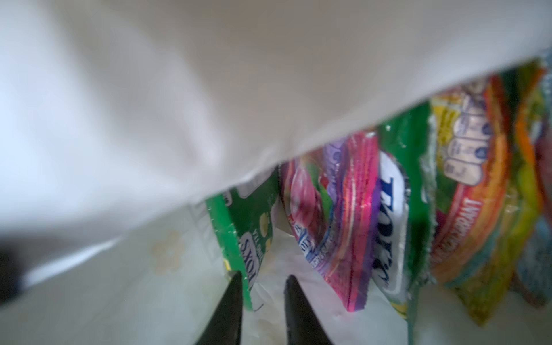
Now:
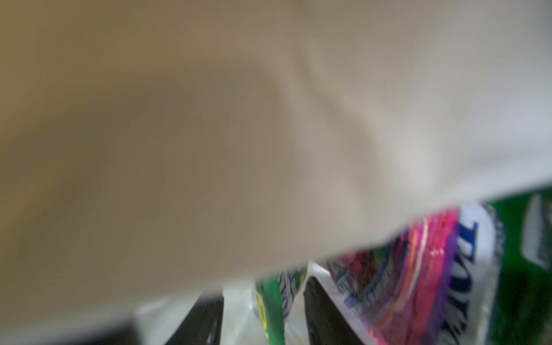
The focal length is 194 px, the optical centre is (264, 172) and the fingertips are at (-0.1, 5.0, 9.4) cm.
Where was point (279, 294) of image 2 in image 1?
[243, 259]
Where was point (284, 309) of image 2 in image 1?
[251, 271]
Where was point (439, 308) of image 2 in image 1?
[370, 250]
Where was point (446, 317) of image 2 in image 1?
[378, 257]
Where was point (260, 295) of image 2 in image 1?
[227, 261]
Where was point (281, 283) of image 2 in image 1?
[246, 248]
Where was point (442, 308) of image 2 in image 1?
[372, 250]
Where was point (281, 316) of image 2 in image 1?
[248, 277]
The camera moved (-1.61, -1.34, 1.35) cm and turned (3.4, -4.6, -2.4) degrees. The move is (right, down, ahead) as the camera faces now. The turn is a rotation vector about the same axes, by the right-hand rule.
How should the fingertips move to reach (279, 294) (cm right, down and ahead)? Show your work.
In image 1: (243, 259)
Lens distortion: small
With the camera's turn undone = (243, 259) rotated by (-3.4, 4.6, 2.4) degrees = (254, 272)
Parallax in x = 254 − 279 = -25 px
Pixels from centre = 254 − 264 = -10 px
Depth = (focal length × move right − pixels from centre × move ahead) / parallax = (194 × (-1.61) − (-10) × 1.35) / (-25) = (-312.34 − (-13.5)) / (-25) = -298.84 / (-25) = 12.0 cm
Right of the camera ≈ 1.0 cm
Down from the camera ≈ 7.1 cm
Offset = (right, down, depth) − fingertips = (1.0, 7.1, 12.0) − (-0.1, 5.0, 9.4) = (1.1, 2.1, 2.6) cm
Would the fingertips close on that exact spot? no
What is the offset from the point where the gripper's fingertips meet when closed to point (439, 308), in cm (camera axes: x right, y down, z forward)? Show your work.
In image 1: (370, 250)
Lens distortion: small
With the camera's turn undone = (370, 250) rotated by (-3.4, 4.6, 2.4) degrees = (391, 273)
Parallax in x = 391 − 439 = -48 px
Pixels from centre = 391 − 264 = 127 px
Depth = (focal length × move right − pixels from centre × move ahead) / parallax = (194 × (-1.61) − 127 × 1.35) / (-48) = (-312.34 − 171.45) / (-48) = -483.79 / (-48) = 10.1 cm
Right of the camera ≈ 9.2 cm
Down from the camera ≈ 6.6 cm
Offset = (right, down, depth) − fingertips = (9.2, 6.6, 10.1) − (-0.1, 5.0, 9.4) = (9.3, 1.6, 0.7) cm
Would the fingertips close on that exact spot? no
